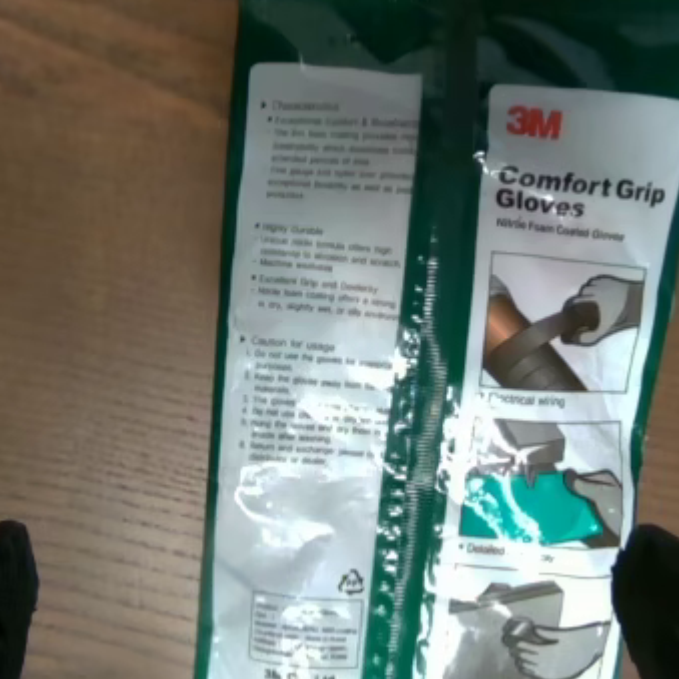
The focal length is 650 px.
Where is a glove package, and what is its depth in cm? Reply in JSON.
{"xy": [471, 103], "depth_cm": 18.0}
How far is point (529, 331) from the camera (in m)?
0.187
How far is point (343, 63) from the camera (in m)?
0.184
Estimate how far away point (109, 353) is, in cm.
20.5
